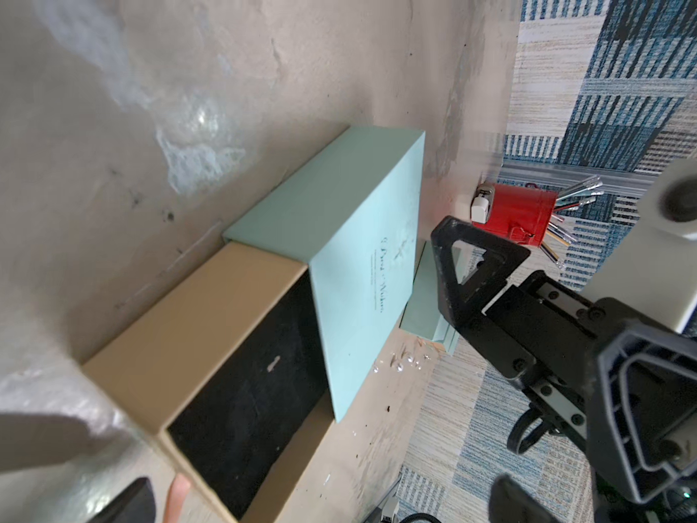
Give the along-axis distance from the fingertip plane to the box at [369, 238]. roughly 5.9 cm
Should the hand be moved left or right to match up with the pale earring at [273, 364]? left
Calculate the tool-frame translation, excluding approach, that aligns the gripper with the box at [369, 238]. 1.7 cm right, 4.9 cm up
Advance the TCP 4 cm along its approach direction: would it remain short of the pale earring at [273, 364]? no
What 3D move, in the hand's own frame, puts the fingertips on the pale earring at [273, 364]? 1.6 cm left, 2.1 cm up, 2.6 cm forward
